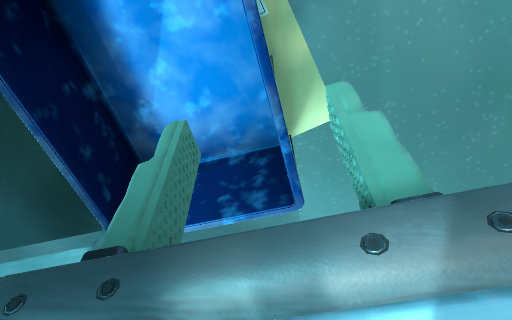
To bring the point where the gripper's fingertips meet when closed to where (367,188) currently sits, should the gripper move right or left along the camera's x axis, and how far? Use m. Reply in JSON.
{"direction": "right", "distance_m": 0.028}

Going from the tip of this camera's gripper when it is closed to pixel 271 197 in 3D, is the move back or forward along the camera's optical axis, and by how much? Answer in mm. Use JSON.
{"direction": "forward", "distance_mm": 186}

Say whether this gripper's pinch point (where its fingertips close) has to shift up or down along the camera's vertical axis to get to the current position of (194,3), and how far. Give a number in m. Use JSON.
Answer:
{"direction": "up", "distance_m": 0.128}

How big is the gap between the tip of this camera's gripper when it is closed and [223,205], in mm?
208

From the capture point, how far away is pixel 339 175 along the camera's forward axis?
0.822 metres

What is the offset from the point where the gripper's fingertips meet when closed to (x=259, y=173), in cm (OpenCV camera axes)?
(0.2, 3.2, 22.2)

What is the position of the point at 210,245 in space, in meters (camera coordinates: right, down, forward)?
(-0.009, 0.017, 0.068)

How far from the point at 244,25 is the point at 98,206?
22.2 cm

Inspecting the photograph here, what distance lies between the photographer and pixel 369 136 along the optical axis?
104mm

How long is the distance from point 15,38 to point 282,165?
264 millimetres

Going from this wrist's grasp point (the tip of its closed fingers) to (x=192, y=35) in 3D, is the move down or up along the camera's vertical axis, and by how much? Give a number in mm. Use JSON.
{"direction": "up", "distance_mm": 105}

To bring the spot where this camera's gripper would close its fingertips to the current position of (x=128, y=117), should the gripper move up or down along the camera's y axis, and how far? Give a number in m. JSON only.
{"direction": "up", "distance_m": 0.031}

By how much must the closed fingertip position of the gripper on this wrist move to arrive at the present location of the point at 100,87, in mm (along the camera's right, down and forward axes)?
(-168, -60, 211)

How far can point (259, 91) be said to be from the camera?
1.203ft

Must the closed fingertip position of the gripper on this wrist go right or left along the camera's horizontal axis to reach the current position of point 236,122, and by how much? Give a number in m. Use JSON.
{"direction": "left", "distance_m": 0.024}

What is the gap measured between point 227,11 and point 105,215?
0.228 meters

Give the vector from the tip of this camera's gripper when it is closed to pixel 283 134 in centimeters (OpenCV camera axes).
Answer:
(2.1, -0.4, 12.3)

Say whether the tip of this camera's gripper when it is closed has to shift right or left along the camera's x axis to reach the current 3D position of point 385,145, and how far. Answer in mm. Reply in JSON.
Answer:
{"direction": "right", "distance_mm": 36}

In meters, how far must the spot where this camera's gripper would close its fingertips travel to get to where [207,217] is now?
0.207

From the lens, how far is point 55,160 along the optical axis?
28.8cm
